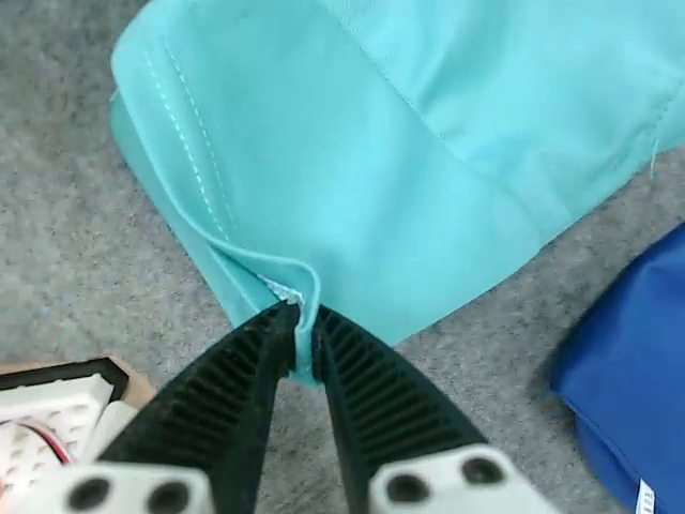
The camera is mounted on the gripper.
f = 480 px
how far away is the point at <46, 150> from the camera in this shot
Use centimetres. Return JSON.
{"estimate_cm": 18.0}
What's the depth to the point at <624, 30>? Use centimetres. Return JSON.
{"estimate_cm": 17.9}
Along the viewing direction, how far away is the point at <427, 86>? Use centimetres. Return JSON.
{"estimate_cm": 17.7}
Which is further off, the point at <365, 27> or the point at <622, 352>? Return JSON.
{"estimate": "point at <622, 352>"}
